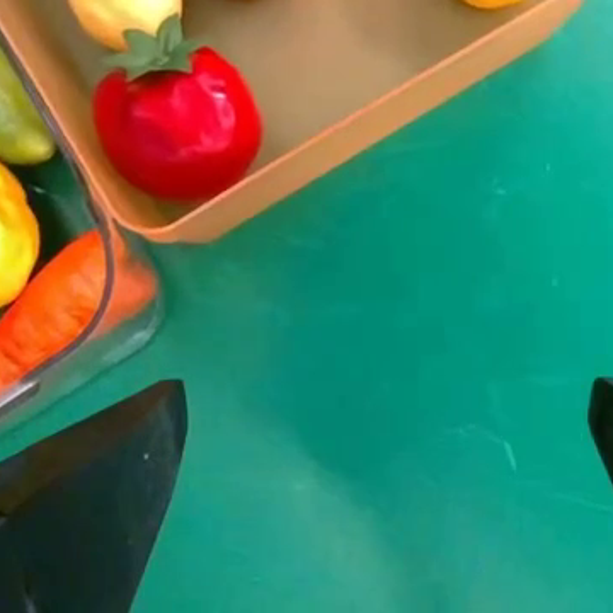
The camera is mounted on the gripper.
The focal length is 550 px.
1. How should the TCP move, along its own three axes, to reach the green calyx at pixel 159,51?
3.5 in to the left, 3.0 in up and 6.2 in forward
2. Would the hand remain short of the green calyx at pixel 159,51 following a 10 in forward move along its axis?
Nope
